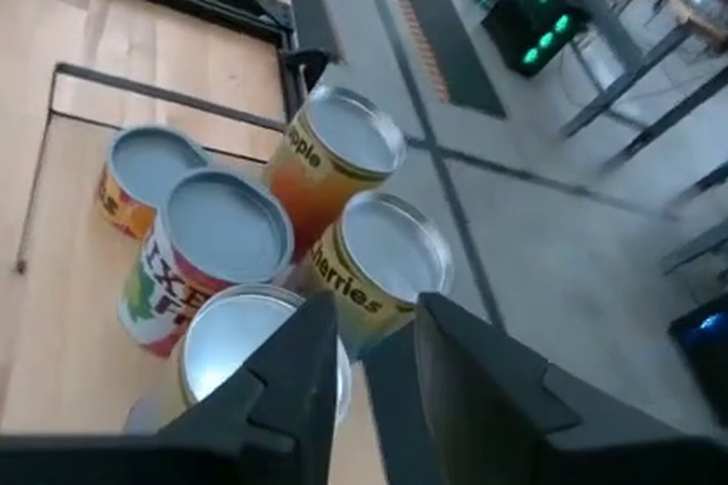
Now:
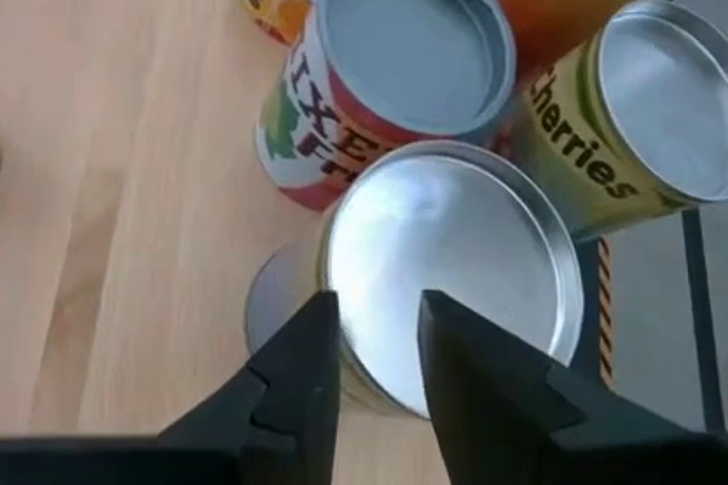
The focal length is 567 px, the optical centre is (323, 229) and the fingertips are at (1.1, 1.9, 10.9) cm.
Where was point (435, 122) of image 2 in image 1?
[248, 276]
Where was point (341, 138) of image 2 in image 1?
[186, 295]
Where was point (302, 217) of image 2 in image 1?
[159, 364]
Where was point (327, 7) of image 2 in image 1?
[168, 211]
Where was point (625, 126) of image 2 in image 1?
[365, 266]
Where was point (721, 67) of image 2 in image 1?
[419, 222]
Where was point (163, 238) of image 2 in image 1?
[50, 394]
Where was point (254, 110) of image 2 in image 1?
[116, 290]
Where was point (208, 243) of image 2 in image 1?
[87, 395]
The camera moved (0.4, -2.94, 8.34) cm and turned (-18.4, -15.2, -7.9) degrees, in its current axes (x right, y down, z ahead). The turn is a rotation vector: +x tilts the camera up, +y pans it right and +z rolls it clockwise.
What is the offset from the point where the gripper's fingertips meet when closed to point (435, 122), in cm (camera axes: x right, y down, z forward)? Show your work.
In image 1: (248, 276)
Lens distortion: small
Without the rotation = (248, 276) rotated by (18.4, 15.2, 7.9) degrees = (407, 90)
Parallax in y = 90 - 122 = -32 px
Pixels from centre = 90 - 229 = -139 px
Depth = (focal length * move down - pixels from centre * move ahead) / parallax = (567 * (-2.94) - (-139) * 8.34) / (-32) = (-1666.98 - (-1159.26)) / (-32) = -507.72 / (-32) = 15.9 cm
Right of the camera = (x - centre x) * depth / focal length = (435 - 323) * 15.9 / 567 = 3.1 cm
Down from the camera = (y - centre y) * depth / focal length = (122 - 229) * 15.9 / 567 = -3.0 cm
From the fingertips = (right, down, depth) - fingertips = (3.1, -3.0, 15.9) - (1.1, 1.9, 10.9) = (2.0, -4.9, 5.0) cm
Between the fingers? no
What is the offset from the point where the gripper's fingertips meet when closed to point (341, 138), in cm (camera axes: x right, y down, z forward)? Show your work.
In image 1: (186, 295)
Lens distortion: small
Without the rotation = (186, 295) rotated by (18.4, 15.2, 7.9) degrees = (344, 102)
Parallax in y = 102 - 138 = -36 px
Pixels from centre = 102 - 229 = -127 px
Depth = (focal length * move down - pixels from centre * move ahead) / parallax = (567 * (-2.94) - (-127) * 8.34) / (-36) = (-1666.98 - (-1059.18)) / (-36) = -607.8 / (-36) = 16.9 cm
Right of the camera = (x - centre x) * depth / focal length = (341 - 323) * 16.9 / 567 = 0.5 cm
Down from the camera = (y - centre y) * depth / focal length = (138 - 229) * 16.9 / 567 = -2.7 cm
From the fingertips = (right, down, depth) - fingertips = (0.5, -2.7, 16.9) - (1.1, 1.9, 10.9) = (-0.6, -4.6, 6.0) cm
Between the fingers? no
